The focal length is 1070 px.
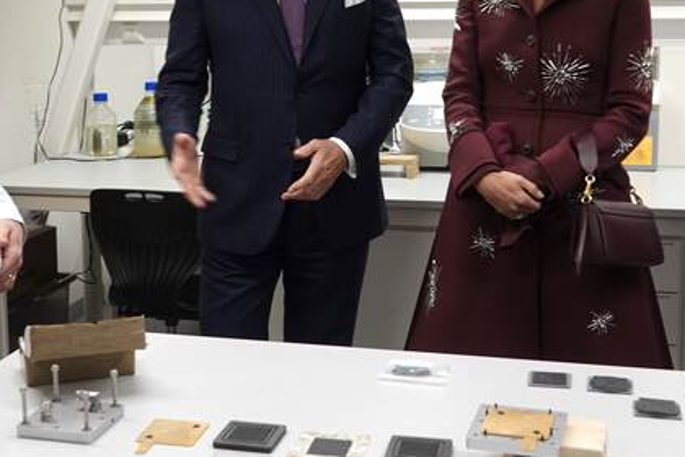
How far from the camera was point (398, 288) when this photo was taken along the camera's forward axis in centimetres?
346

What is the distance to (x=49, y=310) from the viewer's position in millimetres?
4258

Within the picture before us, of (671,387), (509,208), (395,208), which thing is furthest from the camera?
(395,208)

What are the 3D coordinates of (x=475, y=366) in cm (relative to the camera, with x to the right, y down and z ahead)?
(21, 22, 173)

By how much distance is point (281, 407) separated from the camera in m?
1.58

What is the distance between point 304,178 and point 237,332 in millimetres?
409

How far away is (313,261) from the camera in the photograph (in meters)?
2.41

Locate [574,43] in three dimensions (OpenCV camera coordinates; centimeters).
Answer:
(47, -38, 219)

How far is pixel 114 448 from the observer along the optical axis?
1.43m

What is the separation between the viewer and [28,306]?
13.2 ft

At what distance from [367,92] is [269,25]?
272 mm

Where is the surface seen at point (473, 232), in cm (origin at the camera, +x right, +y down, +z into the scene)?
(27, 1, 224)

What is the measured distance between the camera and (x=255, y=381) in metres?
1.69

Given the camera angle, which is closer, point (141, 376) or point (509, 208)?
point (141, 376)

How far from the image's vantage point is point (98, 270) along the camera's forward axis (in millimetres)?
4008

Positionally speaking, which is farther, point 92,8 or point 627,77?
point 92,8

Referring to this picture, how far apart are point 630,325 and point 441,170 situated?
156cm

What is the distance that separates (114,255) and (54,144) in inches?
36.5

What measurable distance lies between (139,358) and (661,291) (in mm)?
1877

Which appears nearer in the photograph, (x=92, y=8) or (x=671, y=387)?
(x=671, y=387)

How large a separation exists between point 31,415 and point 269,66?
1084 mm

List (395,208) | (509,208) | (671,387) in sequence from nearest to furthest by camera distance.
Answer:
(671,387) < (509,208) < (395,208)

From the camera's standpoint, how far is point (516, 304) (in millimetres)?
2205
